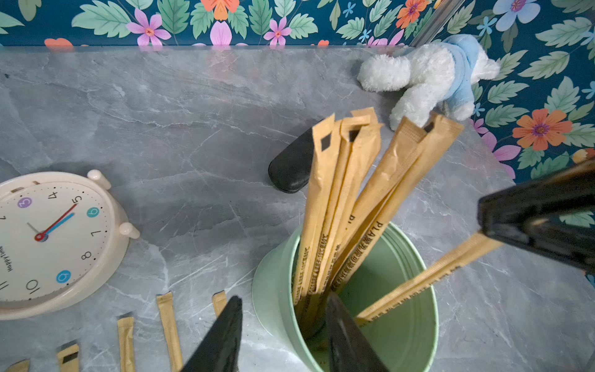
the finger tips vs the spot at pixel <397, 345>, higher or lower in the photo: higher
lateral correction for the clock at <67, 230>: left
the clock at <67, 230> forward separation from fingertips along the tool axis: 10.2 cm
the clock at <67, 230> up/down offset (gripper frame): down by 4.0 cm
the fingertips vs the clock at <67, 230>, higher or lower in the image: lower
